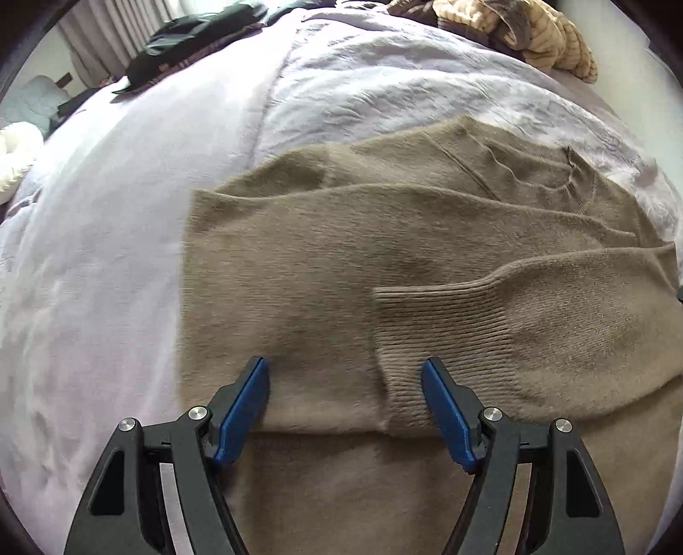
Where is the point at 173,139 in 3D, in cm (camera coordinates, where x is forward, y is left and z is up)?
(22.2, 19.3, 17.1)

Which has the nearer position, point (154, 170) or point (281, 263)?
point (281, 263)

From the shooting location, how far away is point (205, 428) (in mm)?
69

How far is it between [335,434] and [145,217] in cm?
23.5

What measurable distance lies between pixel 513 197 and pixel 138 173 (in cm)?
35.5

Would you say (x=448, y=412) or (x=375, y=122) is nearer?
(x=448, y=412)

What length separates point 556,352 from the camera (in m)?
0.107

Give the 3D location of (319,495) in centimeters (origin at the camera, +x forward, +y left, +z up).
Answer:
(10.6, 1.1, -10.6)

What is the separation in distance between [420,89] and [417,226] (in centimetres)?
17.2

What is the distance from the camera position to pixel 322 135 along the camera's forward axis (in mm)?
196

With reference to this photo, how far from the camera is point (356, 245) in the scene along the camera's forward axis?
0.138 meters

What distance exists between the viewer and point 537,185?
14.9 cm

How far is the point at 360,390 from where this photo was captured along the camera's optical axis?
4.71 inches

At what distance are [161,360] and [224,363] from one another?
59 mm

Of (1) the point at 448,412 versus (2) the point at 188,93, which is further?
(2) the point at 188,93

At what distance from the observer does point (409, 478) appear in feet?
0.347

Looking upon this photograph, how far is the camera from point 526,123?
176 millimetres

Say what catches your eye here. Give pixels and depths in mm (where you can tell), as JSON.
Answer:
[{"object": "tan knit sweater", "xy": [342, 264], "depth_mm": 136}, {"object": "lilac bedspread", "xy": [106, 239]}]
